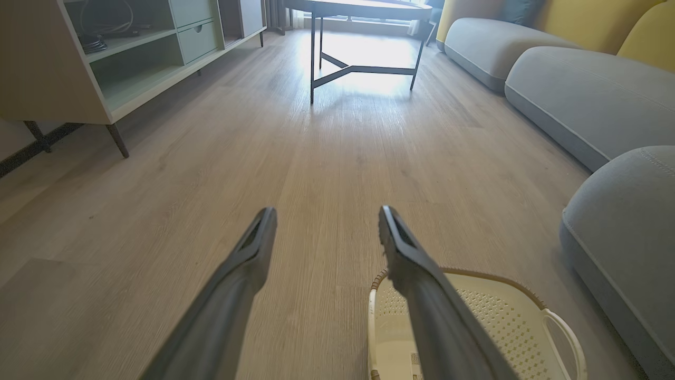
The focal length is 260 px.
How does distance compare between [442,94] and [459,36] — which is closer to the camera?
[442,94]

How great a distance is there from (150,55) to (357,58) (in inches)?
58.86

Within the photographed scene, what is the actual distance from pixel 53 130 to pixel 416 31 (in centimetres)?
339.2

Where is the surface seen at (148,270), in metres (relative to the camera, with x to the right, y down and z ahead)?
(-0.452, 0.216, 0.616)

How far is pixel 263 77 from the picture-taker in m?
1.72

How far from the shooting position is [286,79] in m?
1.71

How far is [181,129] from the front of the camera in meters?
1.15

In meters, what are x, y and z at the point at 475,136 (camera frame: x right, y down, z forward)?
(0.663, -0.214, 1.210)

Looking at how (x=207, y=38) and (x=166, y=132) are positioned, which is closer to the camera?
(x=166, y=132)

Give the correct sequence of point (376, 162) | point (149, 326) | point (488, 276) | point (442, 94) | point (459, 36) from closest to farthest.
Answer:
point (488, 276) < point (149, 326) < point (376, 162) < point (442, 94) < point (459, 36)

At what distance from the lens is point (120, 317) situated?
1.729 ft

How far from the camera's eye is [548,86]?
3.922ft

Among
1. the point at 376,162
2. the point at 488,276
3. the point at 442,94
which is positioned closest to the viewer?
the point at 488,276

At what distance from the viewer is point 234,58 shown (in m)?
2.05

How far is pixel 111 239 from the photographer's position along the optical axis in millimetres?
680

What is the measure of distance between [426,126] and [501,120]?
454 millimetres

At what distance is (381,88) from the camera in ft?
5.41

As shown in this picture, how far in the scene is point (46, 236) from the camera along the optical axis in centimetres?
67.6

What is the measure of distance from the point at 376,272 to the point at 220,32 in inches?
62.98

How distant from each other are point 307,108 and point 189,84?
0.81 meters

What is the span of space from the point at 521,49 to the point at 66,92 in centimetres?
217.3

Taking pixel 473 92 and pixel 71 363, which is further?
pixel 473 92

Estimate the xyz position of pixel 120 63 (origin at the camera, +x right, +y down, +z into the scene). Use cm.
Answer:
(-106.3, -58.5, 124.2)
